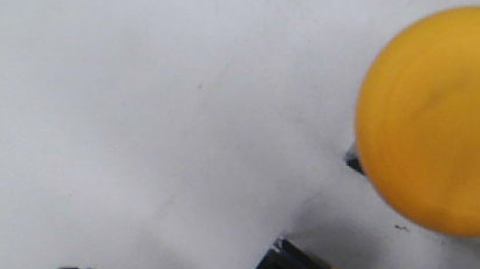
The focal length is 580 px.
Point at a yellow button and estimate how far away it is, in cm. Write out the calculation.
Position in the image: (474, 114)
Edges: (474, 7), (474, 235)
Apparent size = 235 - 7 = 228 px
True size: about 3.8 cm
Distance from the camera = focal length * true size / apparent size = 580 * 3.8 / 228 = 9.7 cm
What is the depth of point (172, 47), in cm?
17.8
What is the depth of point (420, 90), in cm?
9.6
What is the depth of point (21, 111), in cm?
18.3
